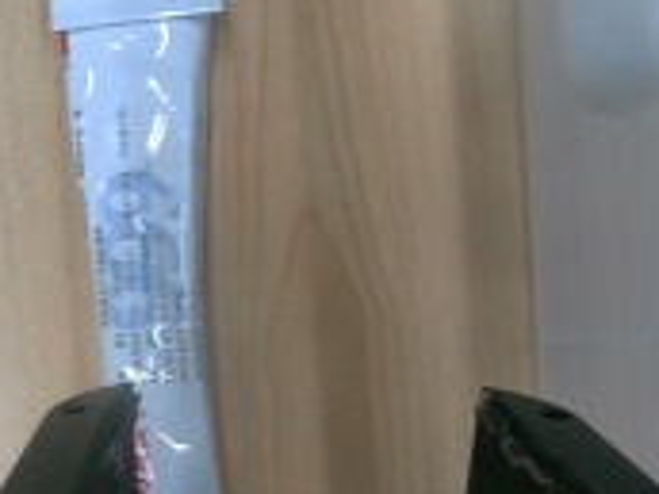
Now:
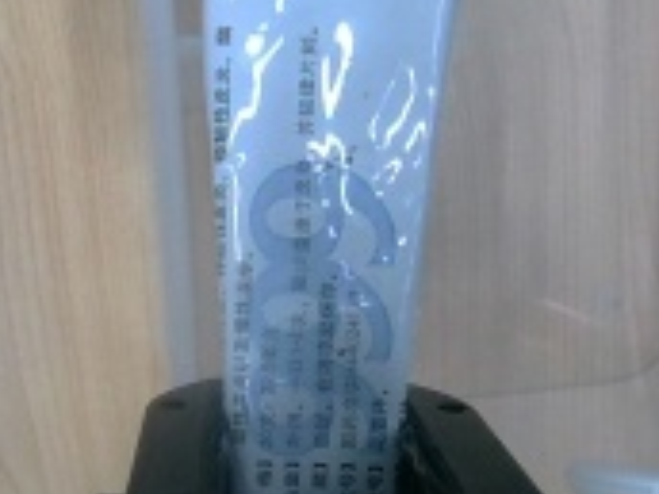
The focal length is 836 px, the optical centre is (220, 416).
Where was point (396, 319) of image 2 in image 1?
moved
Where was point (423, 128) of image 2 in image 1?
moved
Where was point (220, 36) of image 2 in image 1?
moved
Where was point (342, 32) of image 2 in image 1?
moved
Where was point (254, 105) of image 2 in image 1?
moved
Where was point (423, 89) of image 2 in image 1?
moved
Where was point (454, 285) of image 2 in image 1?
out of view
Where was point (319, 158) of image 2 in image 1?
moved
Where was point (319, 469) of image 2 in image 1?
moved
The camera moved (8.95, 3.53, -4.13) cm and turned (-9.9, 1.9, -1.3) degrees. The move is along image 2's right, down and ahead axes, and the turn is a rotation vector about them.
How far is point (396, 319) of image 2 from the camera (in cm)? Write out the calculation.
Match in image 1: it moved, so can't triangulate
Estimated depth ≈ 8.5 cm
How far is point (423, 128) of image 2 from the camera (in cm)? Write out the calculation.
Match in image 1: it moved, so can't triangulate
Estimated depth ≈ 8.0 cm
